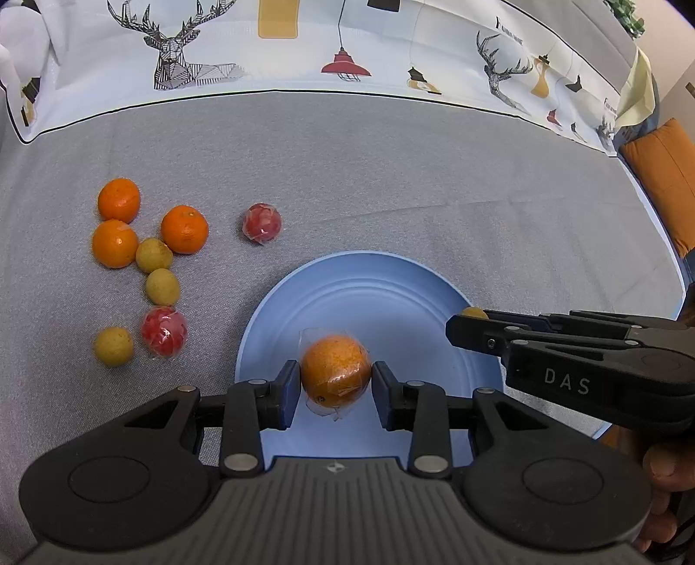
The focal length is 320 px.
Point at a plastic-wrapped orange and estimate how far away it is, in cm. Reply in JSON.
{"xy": [336, 369], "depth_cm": 14.4}
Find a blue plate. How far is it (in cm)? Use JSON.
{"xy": [387, 300], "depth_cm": 25.6}
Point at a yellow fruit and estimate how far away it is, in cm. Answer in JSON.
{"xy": [163, 289], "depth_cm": 19.7}
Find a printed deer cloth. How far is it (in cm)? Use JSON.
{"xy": [486, 55], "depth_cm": 47.9}
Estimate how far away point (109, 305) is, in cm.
19.4
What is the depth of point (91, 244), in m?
0.207
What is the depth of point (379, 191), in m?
0.316
